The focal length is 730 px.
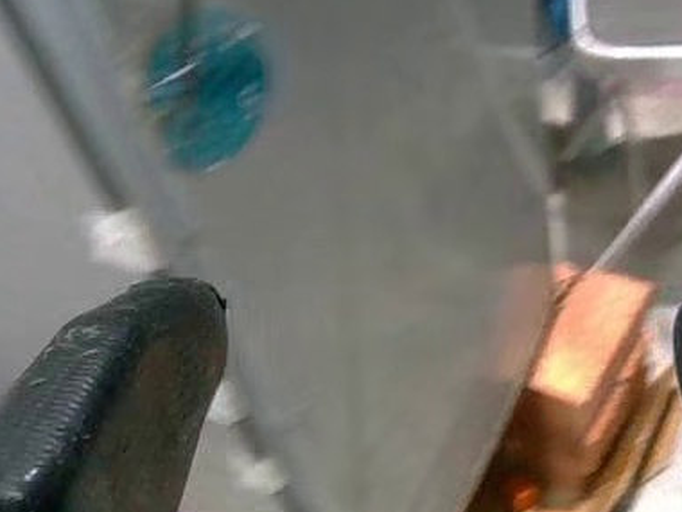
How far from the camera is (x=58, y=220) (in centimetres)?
36.3

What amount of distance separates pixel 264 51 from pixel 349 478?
0.289 meters

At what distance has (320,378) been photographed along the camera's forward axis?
440 millimetres

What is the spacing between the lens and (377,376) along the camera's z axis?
498 millimetres

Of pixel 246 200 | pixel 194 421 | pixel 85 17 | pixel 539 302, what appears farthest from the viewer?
pixel 539 302

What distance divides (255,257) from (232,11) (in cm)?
11.7

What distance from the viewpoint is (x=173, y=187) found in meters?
0.321

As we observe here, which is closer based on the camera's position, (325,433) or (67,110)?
(67,110)

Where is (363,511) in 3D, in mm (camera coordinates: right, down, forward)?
(16, 184, 519)

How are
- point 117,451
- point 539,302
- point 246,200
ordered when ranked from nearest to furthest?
point 117,451 → point 246,200 → point 539,302

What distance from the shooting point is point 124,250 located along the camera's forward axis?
0.347 meters

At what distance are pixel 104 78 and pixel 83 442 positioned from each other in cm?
25.0

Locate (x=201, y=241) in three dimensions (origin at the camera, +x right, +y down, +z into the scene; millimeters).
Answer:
(-63, -6, 339)

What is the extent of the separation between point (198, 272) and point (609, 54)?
0.733 m

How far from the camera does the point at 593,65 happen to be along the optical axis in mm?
917

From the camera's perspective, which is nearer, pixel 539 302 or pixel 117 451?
pixel 117 451

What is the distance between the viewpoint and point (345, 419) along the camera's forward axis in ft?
1.549

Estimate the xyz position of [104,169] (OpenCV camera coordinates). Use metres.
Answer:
(-0.098, -0.036, 0.313)

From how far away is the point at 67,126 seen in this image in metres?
0.304

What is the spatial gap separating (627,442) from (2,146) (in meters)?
0.779

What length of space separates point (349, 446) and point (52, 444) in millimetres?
436

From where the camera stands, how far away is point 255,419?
0.417 metres
